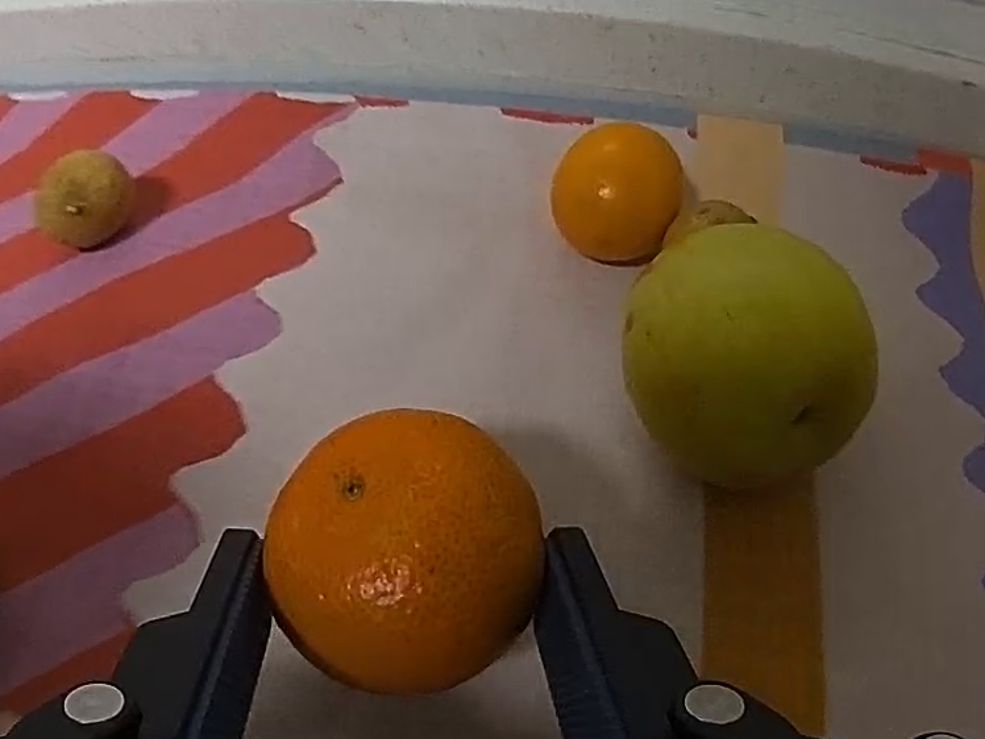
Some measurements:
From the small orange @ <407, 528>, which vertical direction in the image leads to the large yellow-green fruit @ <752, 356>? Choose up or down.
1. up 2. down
1. up
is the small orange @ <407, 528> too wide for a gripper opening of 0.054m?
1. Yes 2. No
2. No
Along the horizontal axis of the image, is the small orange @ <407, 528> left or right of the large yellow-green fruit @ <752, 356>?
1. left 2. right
1. left
